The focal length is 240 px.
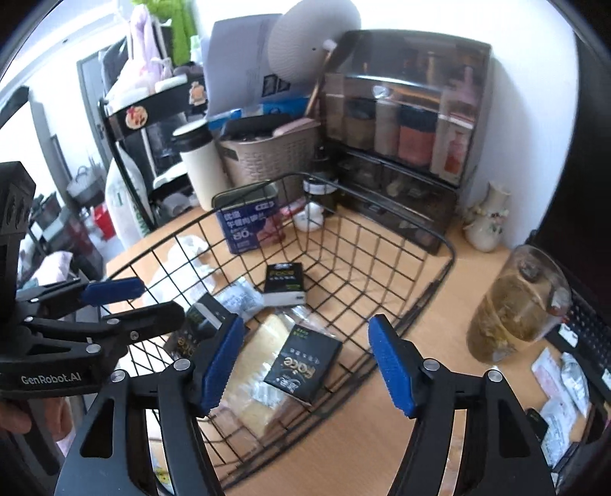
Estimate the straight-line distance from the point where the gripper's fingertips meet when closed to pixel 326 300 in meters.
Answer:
0.157

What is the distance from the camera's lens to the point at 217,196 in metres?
0.317

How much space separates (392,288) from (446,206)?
13.1 centimetres

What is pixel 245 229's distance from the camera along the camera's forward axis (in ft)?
1.054

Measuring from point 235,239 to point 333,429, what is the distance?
0.891ft

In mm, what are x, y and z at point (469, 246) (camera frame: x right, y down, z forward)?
(279, -17, 327)

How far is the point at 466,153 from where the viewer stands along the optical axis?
0.203m

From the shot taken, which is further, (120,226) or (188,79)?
(120,226)

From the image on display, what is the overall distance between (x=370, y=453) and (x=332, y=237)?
0.980 ft

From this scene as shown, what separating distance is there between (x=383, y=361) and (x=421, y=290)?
0.224 metres

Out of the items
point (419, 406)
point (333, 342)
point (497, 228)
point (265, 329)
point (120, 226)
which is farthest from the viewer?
point (120, 226)

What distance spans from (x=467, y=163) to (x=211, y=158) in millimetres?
396

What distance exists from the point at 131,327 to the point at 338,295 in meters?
0.235

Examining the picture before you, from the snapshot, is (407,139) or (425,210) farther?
(425,210)

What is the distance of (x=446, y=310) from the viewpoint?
0.253 metres

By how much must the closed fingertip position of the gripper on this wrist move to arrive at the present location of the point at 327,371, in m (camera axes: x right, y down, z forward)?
(0.018, 0.059, 0.050)

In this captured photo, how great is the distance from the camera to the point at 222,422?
0.183 metres

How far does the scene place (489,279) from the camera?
0.274 m

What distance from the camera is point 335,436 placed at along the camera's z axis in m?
0.171

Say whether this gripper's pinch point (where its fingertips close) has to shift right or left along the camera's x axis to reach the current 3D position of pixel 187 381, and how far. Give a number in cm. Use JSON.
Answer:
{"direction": "left", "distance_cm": 4.1}

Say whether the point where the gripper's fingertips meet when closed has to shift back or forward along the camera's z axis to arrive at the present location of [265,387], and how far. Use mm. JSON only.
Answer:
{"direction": "forward", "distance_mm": 61}

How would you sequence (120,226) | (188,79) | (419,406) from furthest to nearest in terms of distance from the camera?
(120,226)
(188,79)
(419,406)

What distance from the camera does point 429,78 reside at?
7.74 inches

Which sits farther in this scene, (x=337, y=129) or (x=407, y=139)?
(x=337, y=129)

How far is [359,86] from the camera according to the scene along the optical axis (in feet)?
0.841

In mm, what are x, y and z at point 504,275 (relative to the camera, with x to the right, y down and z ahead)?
(181, 17, 156)

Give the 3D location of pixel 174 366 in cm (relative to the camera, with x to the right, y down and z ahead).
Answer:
(-4.7, 3.9, 6.8)
